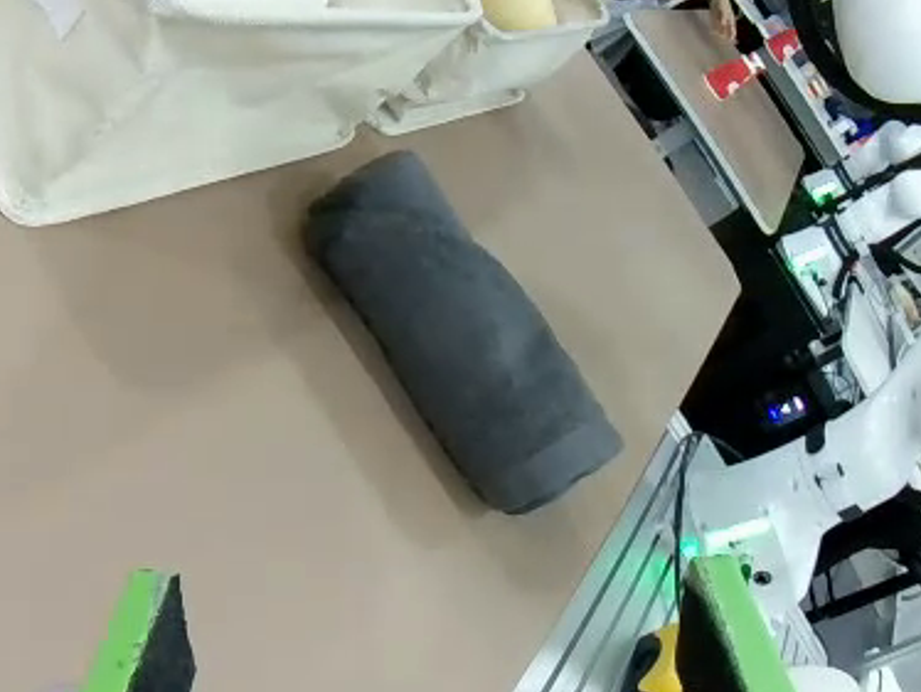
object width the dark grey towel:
8.3 centimeters
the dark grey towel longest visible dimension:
20.4 centimeters
